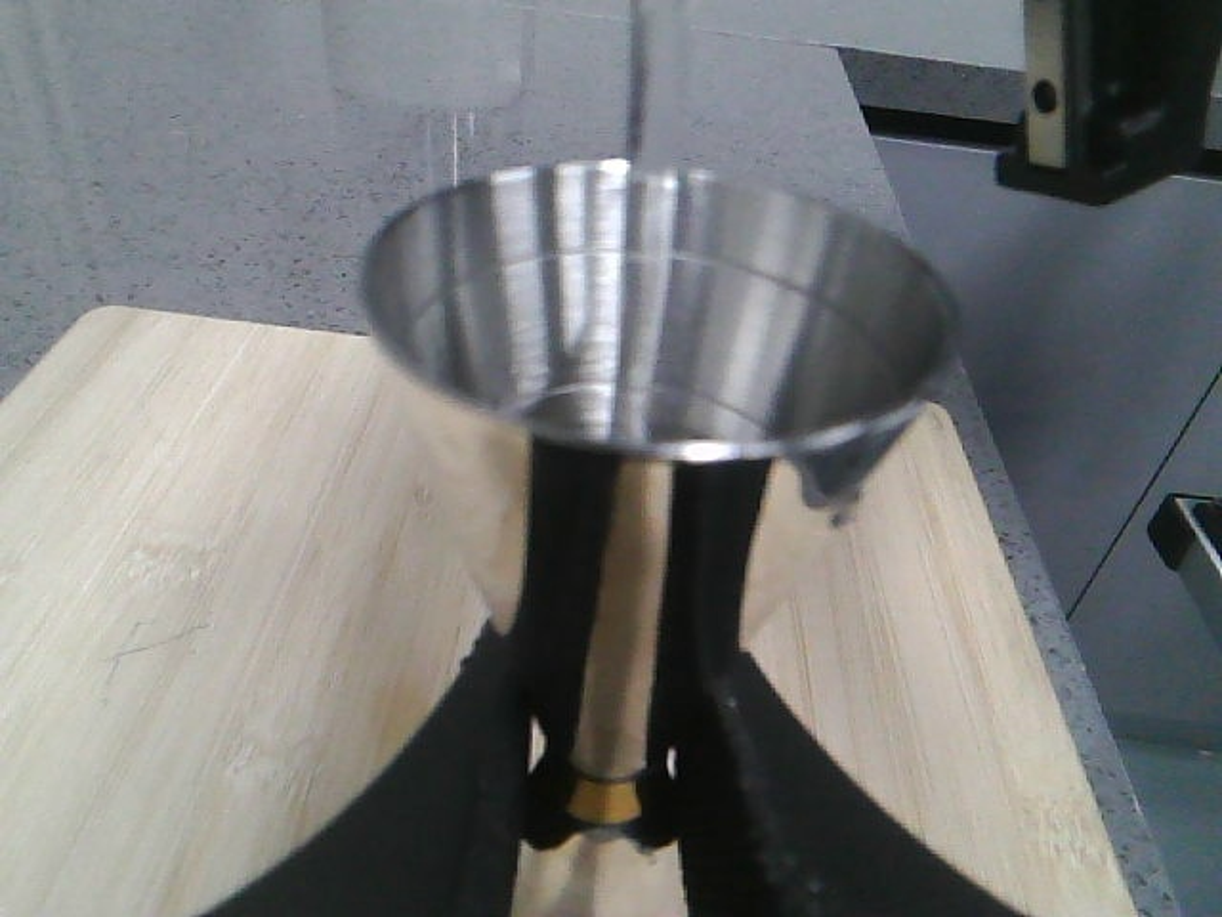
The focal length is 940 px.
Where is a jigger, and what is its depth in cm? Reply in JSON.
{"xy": [669, 367], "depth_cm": 13.0}
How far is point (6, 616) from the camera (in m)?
0.205
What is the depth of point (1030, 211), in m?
0.767
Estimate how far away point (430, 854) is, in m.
0.068
